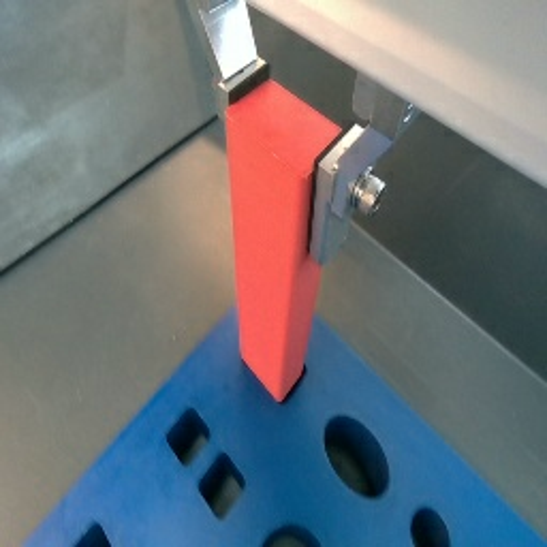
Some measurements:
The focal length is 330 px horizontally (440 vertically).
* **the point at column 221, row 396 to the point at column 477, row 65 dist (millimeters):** 204
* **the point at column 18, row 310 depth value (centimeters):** 31.8
